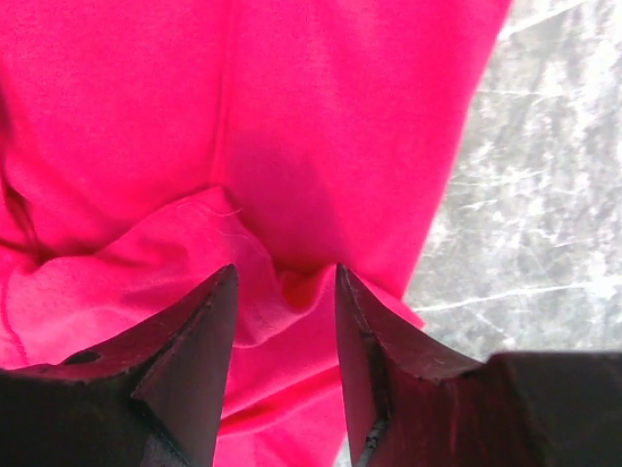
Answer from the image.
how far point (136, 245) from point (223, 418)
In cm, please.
10.0 cm
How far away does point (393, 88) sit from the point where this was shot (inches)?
5.8 in
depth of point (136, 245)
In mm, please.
148 mm
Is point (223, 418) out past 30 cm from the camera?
no
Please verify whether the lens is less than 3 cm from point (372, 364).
no
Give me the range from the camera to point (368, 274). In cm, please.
19.2 cm
